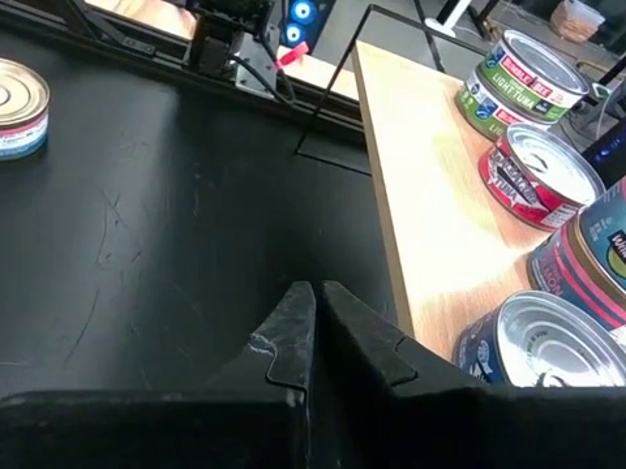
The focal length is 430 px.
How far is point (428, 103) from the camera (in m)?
0.376
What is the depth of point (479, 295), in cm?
24.3
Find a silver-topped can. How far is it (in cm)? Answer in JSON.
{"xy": [536, 344], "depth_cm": 19.1}
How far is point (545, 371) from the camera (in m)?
0.182
